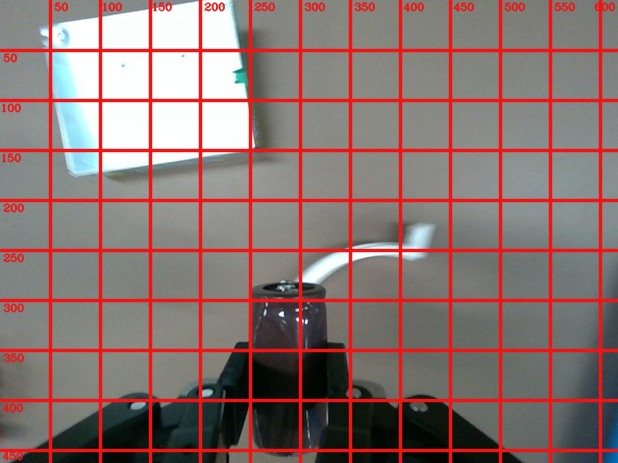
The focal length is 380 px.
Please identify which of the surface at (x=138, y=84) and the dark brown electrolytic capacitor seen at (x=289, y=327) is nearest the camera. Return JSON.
{"result": "dark brown electrolytic capacitor seen at (x=289, y=327)"}
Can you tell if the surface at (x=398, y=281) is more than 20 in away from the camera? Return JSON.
{"result": false}
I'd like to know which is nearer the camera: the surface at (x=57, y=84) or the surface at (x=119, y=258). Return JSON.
{"result": "surface at (x=57, y=84)"}
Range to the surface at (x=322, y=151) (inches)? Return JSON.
{"result_in": 11.3}
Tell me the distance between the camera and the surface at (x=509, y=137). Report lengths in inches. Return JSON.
{"result_in": 10.9}
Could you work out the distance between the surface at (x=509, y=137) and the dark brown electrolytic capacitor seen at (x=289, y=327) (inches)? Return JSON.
{"result_in": 9.3}
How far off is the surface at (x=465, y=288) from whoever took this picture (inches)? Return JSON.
{"result_in": 11.6}
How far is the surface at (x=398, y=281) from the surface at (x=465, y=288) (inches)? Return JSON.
{"result_in": 2.1}
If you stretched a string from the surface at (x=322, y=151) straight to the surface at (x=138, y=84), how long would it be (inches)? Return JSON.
{"result_in": 5.3}
